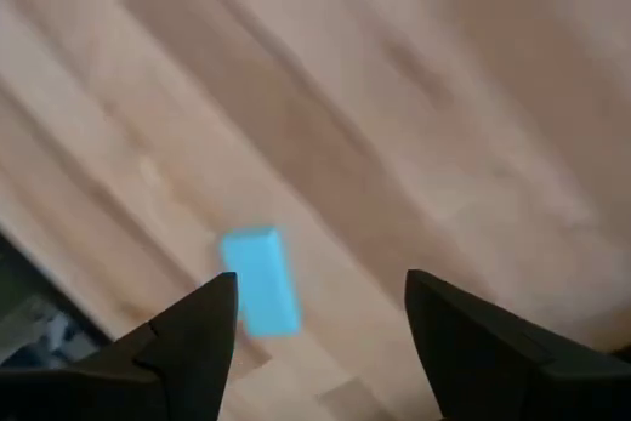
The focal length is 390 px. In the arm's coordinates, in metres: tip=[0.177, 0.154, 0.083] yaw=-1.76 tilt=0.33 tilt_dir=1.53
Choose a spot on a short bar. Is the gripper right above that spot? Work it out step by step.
Short bar: pixel (261, 282)
Where the gripper would land: (373, 185)
Gap right in the image ≈ -0.056 m
Gap up in the image ≈ -0.060 m
Image right, in the arm's axes = (cos(yaw), sin(yaw)) = (cos(-1.76), sin(-1.76)) = (-0.188, -0.982)
Image up, in the arm's axes = (-sin(yaw), cos(yaw)) = (0.982, -0.188)
Move = gap right × image right + gap up × image up = -0.056 × (-0.188, -0.982) + (-0.060) × (0.982, -0.188) = (-0.048, 0.066) m
New position = tip + move = (0.177, 0.154) + (-0.048, 0.066) = (0.129, 0.220) m
Length of the move = √((-0.048)² + 0.066²) = 0.082 m
Lined up (within 0.02 m)? 0.082 ≥ 0.02, so no
